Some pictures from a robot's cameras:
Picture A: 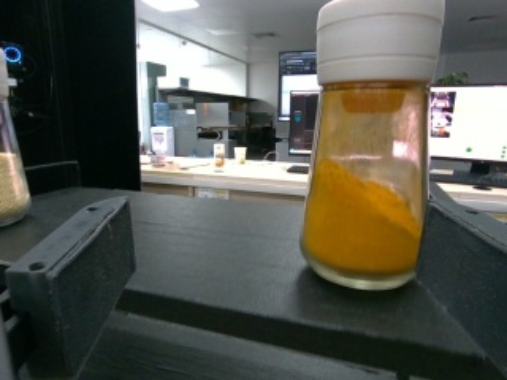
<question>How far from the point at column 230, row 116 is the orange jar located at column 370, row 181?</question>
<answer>5.23m</answer>
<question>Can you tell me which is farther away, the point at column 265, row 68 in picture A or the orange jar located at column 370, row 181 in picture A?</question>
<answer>The point at column 265, row 68 in picture A</answer>
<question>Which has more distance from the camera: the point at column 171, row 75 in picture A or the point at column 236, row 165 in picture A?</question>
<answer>The point at column 171, row 75 in picture A</answer>
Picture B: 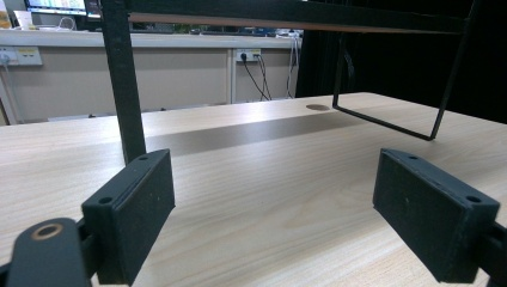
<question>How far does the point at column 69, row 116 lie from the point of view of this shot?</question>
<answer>1.28m</answer>
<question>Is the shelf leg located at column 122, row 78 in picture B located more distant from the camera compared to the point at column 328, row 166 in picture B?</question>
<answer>No</answer>
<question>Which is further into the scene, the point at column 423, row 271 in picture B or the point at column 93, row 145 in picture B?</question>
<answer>The point at column 93, row 145 in picture B</answer>
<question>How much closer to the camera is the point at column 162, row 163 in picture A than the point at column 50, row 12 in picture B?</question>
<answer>1.21m</answer>
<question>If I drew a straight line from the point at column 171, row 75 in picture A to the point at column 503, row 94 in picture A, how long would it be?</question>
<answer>4.30m</answer>
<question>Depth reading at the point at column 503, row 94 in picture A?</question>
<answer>1.66m</answer>
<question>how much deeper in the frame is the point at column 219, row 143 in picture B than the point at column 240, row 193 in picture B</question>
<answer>0.10m</answer>
